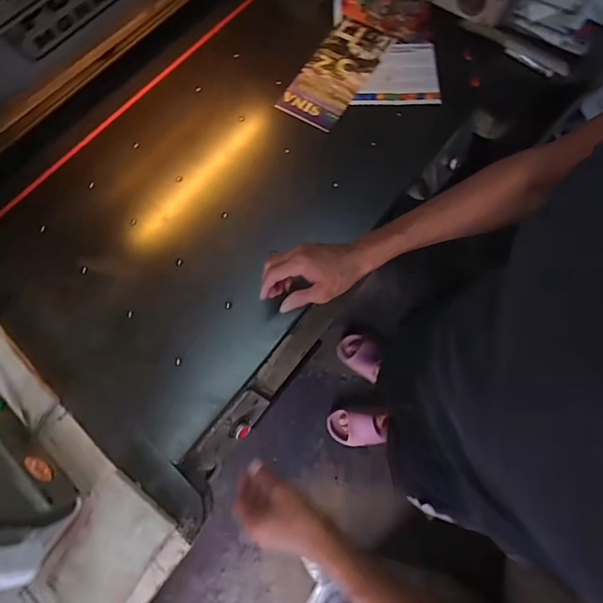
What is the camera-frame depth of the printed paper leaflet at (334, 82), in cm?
80.8
